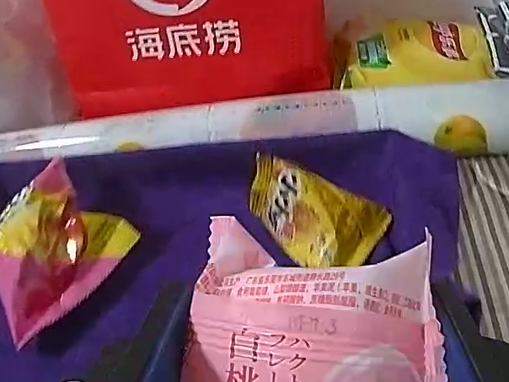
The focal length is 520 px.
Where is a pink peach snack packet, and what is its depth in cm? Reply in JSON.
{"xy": [316, 366], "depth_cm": 9.3}
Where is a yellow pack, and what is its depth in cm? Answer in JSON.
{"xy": [415, 51], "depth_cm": 43.8}
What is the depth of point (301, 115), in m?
0.373
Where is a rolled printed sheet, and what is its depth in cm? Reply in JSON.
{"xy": [233, 121], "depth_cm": 37.4}
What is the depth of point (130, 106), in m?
0.430
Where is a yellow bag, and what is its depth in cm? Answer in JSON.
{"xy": [316, 221], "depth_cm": 29.6}
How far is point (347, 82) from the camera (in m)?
0.419
